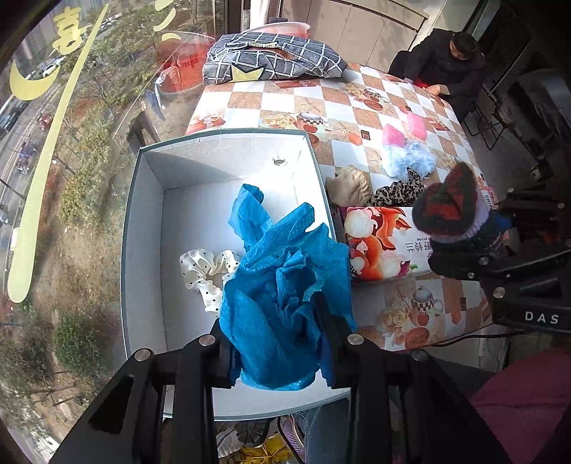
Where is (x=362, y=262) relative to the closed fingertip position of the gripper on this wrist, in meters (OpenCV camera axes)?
(0.090, -0.014, 0.097)

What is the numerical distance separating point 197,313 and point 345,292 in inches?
8.09

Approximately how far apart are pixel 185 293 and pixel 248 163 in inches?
7.47

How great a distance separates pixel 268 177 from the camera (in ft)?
1.023

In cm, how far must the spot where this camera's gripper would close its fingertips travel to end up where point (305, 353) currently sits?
5.4

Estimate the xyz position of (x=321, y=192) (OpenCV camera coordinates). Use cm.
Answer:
(4.1, -5.2, 21.4)

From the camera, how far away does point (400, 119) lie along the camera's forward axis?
412 mm

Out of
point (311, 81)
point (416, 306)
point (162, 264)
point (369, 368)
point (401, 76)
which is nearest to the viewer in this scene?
point (369, 368)

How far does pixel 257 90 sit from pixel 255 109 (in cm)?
7.1

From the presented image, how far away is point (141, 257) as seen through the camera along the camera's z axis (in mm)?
204

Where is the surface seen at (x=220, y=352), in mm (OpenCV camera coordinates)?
(-22, 40, 71)

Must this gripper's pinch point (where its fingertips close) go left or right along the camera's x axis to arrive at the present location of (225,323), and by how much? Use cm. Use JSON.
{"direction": "left", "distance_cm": 2.0}

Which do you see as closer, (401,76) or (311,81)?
(311,81)

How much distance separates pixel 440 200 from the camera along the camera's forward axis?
9.8 centimetres

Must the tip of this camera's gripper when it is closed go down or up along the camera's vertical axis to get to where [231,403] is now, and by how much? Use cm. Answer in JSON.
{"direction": "down", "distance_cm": 11.9}

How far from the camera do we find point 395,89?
45.6cm

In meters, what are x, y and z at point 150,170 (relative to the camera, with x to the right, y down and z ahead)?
(-0.167, -0.095, 0.236)

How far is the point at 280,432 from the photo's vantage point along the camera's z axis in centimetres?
49.0

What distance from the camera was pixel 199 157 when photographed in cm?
25.1

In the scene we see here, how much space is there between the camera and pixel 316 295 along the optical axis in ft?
0.317

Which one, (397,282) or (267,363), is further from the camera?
(397,282)

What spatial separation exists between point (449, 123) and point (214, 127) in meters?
0.687

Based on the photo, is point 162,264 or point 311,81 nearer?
point 162,264

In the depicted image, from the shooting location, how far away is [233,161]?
0.273 metres

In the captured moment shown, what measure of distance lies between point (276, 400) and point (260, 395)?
2.6 cm

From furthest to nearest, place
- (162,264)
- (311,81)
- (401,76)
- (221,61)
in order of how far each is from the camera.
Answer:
(401,76), (311,81), (221,61), (162,264)

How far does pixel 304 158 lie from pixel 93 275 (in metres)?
1.524
